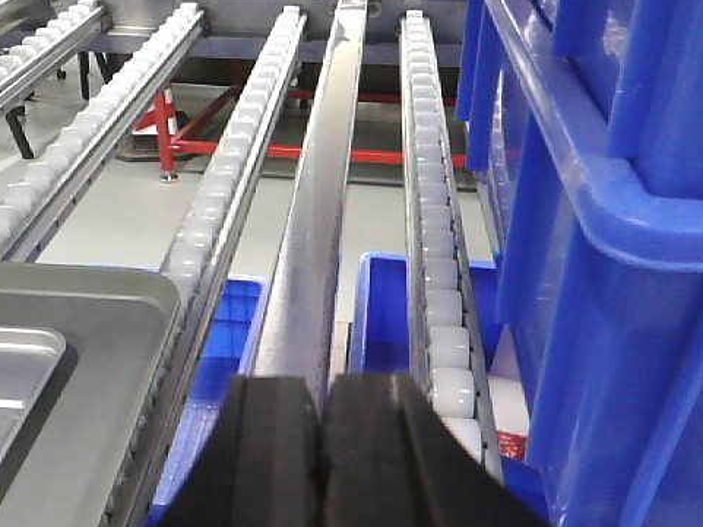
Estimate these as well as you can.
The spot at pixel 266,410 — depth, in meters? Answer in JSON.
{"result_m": 0.101}
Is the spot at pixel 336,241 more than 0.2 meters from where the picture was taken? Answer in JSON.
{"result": true}
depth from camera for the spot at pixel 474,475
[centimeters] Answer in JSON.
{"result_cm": 8.6}
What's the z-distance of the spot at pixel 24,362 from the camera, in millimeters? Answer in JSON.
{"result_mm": 370}
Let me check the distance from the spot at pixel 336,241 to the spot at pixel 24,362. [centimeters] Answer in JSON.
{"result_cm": 21.2}
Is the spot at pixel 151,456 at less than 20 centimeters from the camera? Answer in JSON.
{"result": false}
